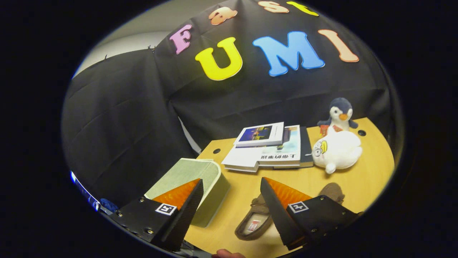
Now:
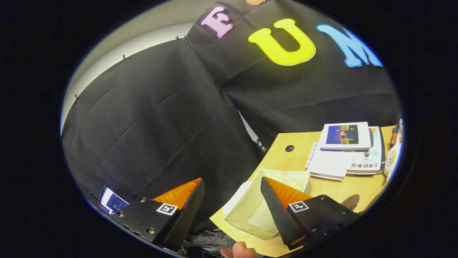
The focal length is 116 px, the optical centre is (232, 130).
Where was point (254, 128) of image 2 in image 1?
[192, 136]
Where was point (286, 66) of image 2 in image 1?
[217, 81]
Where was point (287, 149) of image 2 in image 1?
[214, 152]
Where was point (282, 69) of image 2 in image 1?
[215, 83]
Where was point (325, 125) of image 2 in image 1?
[244, 129]
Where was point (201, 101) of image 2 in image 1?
[150, 108]
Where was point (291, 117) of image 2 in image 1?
[220, 125]
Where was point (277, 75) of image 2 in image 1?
[209, 89]
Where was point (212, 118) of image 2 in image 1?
[156, 123]
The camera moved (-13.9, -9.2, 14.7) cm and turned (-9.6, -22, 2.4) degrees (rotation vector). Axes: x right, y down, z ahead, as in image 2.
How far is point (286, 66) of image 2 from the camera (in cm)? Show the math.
In image 1: (217, 81)
Lens distortion: too large to triangulate
Depth by eye ≈ 44.2 cm
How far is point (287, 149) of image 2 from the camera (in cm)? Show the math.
In image 1: (214, 152)
Lens distortion: too large to triangulate
Depth by eye ≈ 62.9 cm
